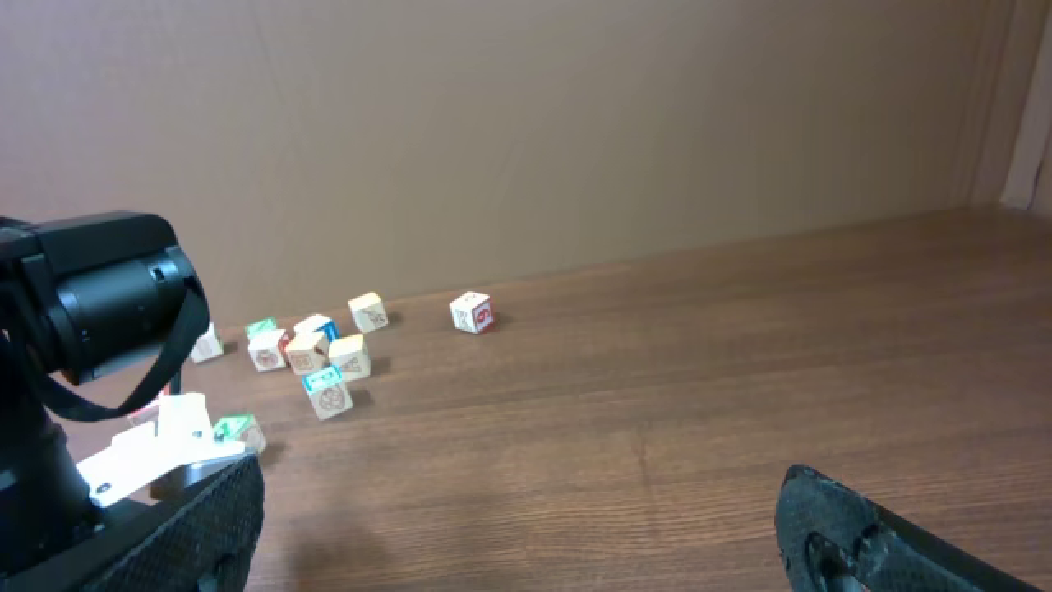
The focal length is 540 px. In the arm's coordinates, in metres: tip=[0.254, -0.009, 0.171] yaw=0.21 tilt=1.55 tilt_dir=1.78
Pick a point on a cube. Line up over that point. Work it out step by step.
Cube: pixel (472, 309)
Where the gripper would land: below the picture
Error right in the picture ~ -0.074 m
Error up in the picture ~ 0.390 m
Picture right, in the arm's axes = (cos(yaw), sin(yaw)) = (cos(0.21), sin(0.21)) = (0.978, 0.208)
Picture up, in the arm's axes = (-sin(yaw), cos(yaw)) = (-0.208, 0.978)
Move = error right * picture right + error up * picture up = -0.074 * (0.978, 0.208) + 0.390 * (-0.208, 0.978) = (-0.153, 0.366) m
Target = tip + move = (0.254, -0.009) + (-0.153, 0.366) = (0.101, 0.357) m
Length of the move = sqrt((-0.153)**2 + 0.366**2) = 0.397 m
Lined up before the move (within 0.02 m)? 0.397 >= 0.02, so no
